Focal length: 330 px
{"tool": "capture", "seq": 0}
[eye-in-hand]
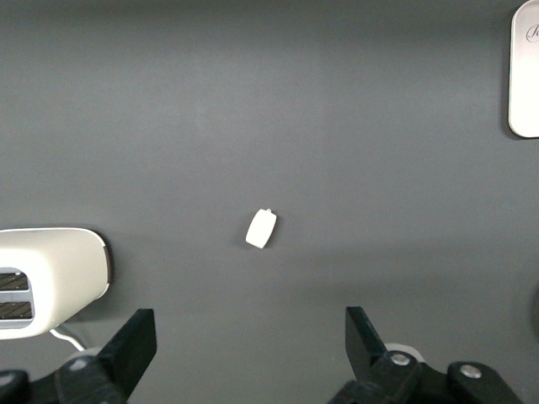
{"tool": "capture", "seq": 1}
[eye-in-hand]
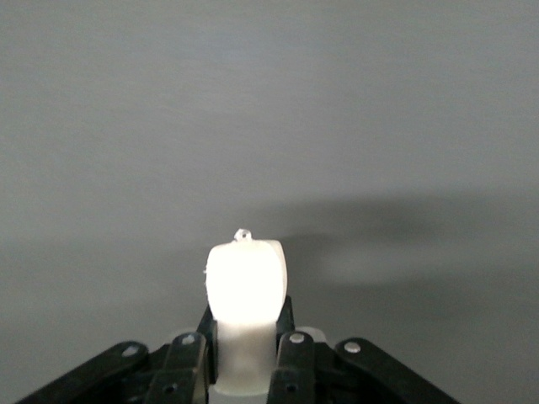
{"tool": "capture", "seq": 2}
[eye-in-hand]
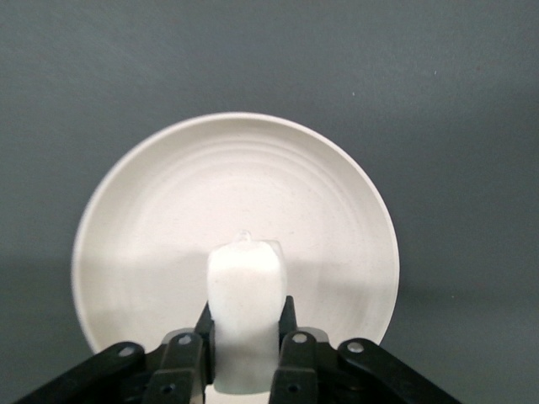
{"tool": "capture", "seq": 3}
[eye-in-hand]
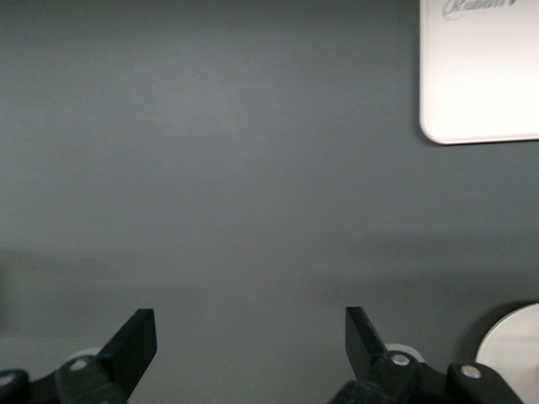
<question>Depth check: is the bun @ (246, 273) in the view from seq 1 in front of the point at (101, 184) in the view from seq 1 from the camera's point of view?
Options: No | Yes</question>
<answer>Yes</answer>
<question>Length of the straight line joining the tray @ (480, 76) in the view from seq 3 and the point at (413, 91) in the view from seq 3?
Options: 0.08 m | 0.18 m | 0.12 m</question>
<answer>0.08 m</answer>
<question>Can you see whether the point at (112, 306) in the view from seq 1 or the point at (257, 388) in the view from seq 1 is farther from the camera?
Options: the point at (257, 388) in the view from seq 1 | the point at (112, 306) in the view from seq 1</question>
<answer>the point at (112, 306) in the view from seq 1</answer>
